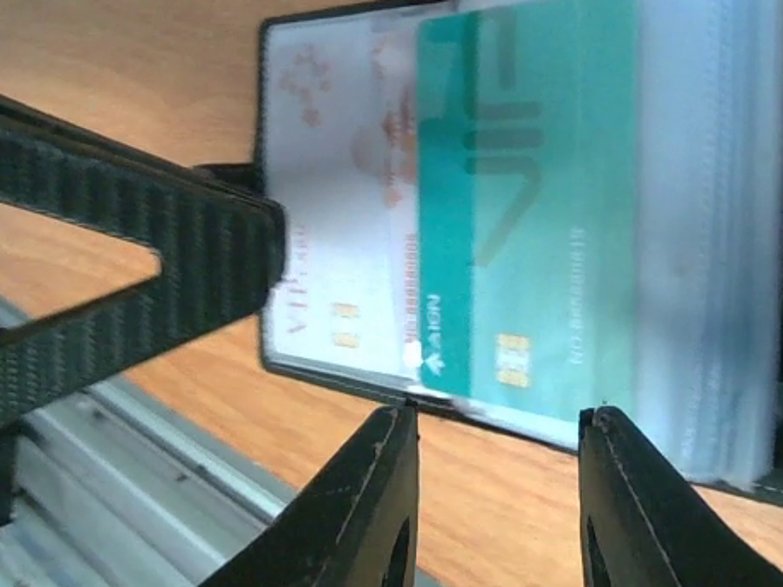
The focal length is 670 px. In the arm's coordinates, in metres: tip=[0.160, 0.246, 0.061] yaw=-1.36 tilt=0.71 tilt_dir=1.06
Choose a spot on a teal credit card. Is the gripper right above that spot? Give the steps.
Teal credit card: at (526, 106)
Where the gripper would land: (617, 376)
Gap right in the image ~ -0.019 m
Gap up in the image ~ 0.053 m
Image right, in the arm's axes = (cos(yaw), sin(yaw)) = (cos(-1.36), sin(-1.36)) = (0.209, -0.978)
Image up, in the arm's axes = (-sin(yaw), cos(yaw)) = (0.978, 0.209)
Move = gap right * image right + gap up * image up = -0.019 * (0.209, -0.978) + 0.053 * (0.978, 0.209) = (0.048, 0.030) m
Goal = tip + move = (0.160, 0.246) + (0.048, 0.030) = (0.208, 0.276) m
Length of the move = sqrt(0.048**2 + 0.030**2) = 0.057 m
Lined up (within 0.02 m)? 0.057 >= 0.02, so no
